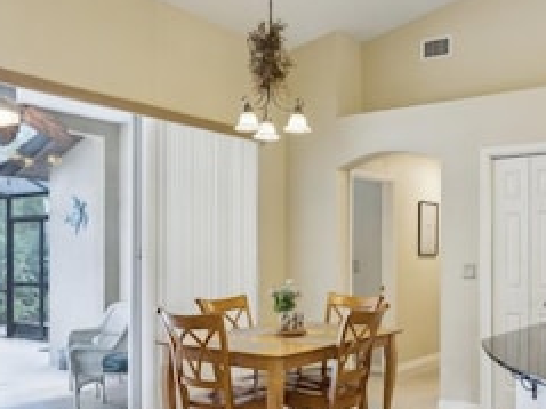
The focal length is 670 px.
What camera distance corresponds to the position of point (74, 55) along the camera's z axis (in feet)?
15.1

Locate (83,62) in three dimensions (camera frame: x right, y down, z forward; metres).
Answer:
(-1.24, -0.90, 4.66)

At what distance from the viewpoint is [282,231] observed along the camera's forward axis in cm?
633

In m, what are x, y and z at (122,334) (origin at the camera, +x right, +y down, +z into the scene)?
(-1.25, 1.11, 5.58)

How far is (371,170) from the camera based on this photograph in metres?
6.94

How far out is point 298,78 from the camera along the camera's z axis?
6.39 metres

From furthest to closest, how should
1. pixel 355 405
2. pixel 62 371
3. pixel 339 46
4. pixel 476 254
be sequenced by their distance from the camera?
pixel 62 371
pixel 339 46
pixel 476 254
pixel 355 405

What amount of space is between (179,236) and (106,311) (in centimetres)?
176

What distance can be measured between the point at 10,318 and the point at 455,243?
7.83 metres

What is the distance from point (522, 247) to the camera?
501cm

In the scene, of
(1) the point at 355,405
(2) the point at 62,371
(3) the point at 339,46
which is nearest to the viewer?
(1) the point at 355,405

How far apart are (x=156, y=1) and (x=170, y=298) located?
223 cm

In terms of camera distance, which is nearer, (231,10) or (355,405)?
(355,405)

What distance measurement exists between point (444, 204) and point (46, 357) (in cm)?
555

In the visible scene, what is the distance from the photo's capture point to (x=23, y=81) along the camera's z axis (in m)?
4.27

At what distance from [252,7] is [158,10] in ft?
2.50

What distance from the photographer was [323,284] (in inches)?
238

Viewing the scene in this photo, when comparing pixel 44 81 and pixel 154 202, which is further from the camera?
pixel 154 202

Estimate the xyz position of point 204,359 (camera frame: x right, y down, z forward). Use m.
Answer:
(-0.37, 0.86, 3.61)

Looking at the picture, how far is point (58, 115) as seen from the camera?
682 cm

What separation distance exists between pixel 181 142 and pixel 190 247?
2.75 ft

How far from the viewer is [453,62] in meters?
5.82

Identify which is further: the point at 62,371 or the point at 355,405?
the point at 62,371
